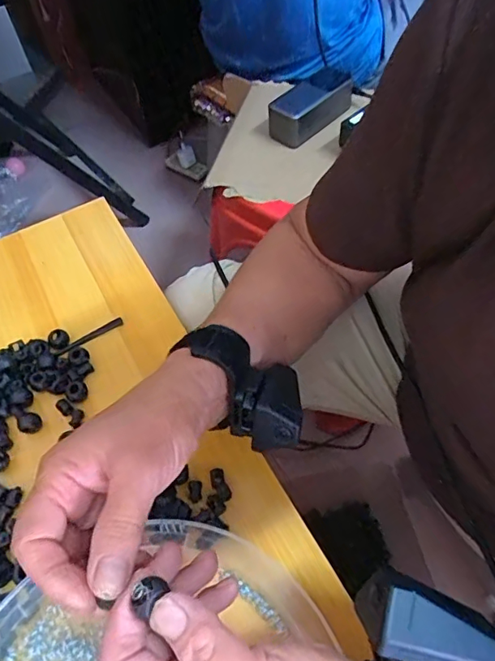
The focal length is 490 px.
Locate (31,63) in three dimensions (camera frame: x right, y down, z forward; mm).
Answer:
(-688, -848, 1563)

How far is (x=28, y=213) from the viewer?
127.1 cm

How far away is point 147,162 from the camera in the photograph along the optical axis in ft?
4.904

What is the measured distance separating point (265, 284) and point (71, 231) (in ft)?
0.924

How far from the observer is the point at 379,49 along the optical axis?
2.893 feet

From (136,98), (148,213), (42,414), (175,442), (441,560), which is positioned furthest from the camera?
(136,98)

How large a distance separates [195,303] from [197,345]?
0.158 metres

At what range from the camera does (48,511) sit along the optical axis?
0.782ft

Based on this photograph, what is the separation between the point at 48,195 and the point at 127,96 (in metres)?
0.377

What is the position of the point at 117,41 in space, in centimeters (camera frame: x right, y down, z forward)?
(-33.8, -75.0, 127.4)

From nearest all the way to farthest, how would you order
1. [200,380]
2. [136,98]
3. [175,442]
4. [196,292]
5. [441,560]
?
1. [175,442]
2. [200,380]
3. [196,292]
4. [441,560]
5. [136,98]

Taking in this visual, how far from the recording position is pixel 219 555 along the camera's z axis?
0.327 m

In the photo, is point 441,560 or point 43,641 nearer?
point 43,641

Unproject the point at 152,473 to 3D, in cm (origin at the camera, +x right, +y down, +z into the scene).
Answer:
(-4.8, 7.2, 24.6)

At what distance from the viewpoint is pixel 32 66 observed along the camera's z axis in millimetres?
1570

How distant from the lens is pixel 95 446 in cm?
25.4

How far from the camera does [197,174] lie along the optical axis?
1306 mm

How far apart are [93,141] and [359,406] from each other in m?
1.214

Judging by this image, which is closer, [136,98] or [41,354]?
[41,354]

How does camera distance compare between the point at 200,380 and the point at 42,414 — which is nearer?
the point at 200,380

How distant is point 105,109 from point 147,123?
0.526 feet

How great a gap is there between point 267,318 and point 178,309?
133 millimetres

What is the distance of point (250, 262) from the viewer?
39.7 cm
